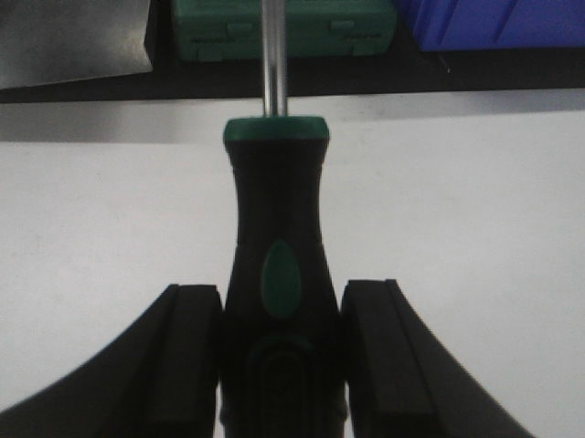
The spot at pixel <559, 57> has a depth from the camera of eighty centimetres.
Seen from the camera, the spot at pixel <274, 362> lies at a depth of nine centimetres.
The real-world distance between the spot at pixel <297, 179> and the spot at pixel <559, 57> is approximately eighty-eight centimetres.
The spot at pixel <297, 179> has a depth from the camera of ten centimetres.
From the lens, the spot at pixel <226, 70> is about seventy-one centimetres away.
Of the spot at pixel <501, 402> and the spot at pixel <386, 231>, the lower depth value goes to the spot at pixel <501, 402>.
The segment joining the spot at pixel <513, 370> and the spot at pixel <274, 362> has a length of forty-six centimetres.
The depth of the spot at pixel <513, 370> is forty-six centimetres.
